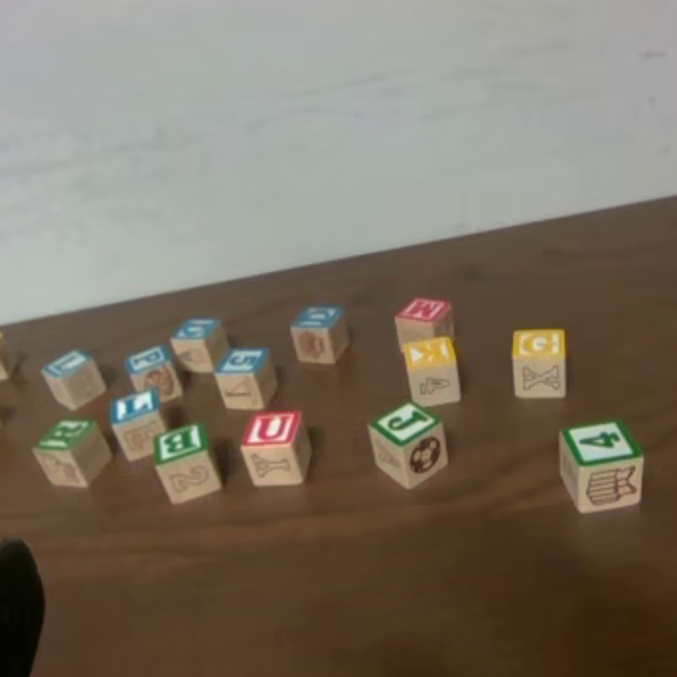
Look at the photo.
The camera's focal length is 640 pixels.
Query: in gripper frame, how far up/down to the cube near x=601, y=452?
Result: 0.095 meters down
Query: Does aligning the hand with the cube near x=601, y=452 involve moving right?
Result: yep
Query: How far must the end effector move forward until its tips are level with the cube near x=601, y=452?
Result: 0.181 meters
